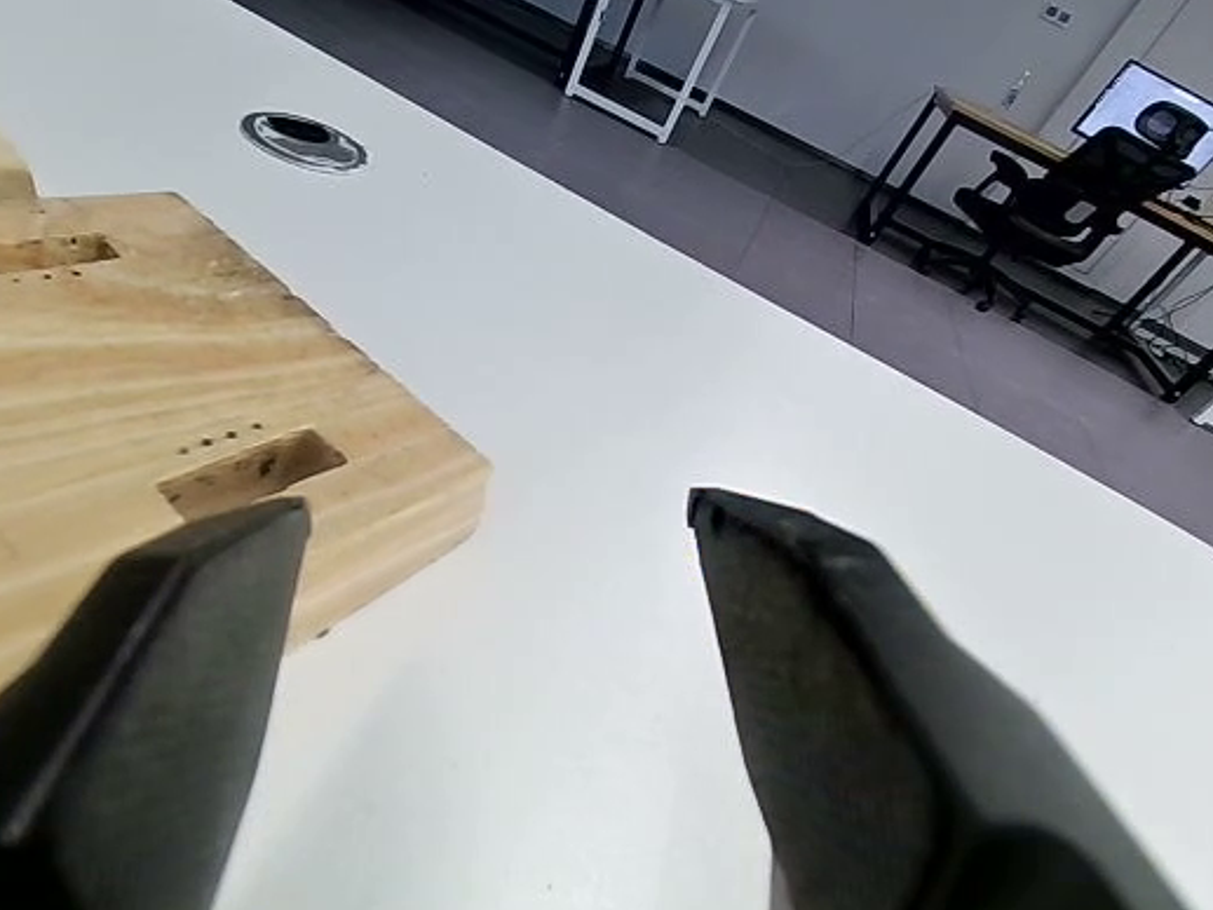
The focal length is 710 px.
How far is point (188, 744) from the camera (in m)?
0.067
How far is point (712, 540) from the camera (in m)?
0.095
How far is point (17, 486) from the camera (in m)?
0.117
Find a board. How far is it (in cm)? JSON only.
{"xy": [24, 388], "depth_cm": 13.3}
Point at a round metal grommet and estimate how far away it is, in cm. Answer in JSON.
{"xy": [315, 146], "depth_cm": 30.5}
